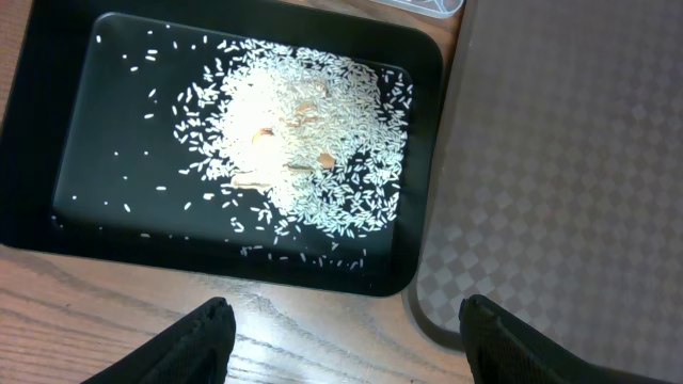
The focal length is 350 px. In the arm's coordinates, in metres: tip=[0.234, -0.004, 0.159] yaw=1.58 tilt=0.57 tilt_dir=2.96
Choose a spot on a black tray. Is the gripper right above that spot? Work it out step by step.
Black tray: pixel (38, 228)
Spot straight below the gripper: (315, 260)
Error right in the picture ≈ -0.190 m
Error up in the picture ≈ 0.022 m
Picture right, in the arm's axes = (cos(yaw), sin(yaw)) = (cos(1.58), sin(1.58)) = (-0.009, 1.000)
Picture up, in the arm's axes = (-sin(yaw), cos(yaw)) = (-1.000, -0.009)
Move = error right × picture right + error up × picture up = -0.190 × (-0.009, 1.000) + 0.022 × (-1.000, -0.009) = (-0.020, -0.190) m
New position = tip + move = (0.234, -0.004) + (-0.020, -0.190) = (0.214, -0.194) m
Length of the move = √((-0.020)² + (-0.190)²) = 0.191 m
Lined up (within 0.02 m)? 0.191 ≥ 0.02, so no
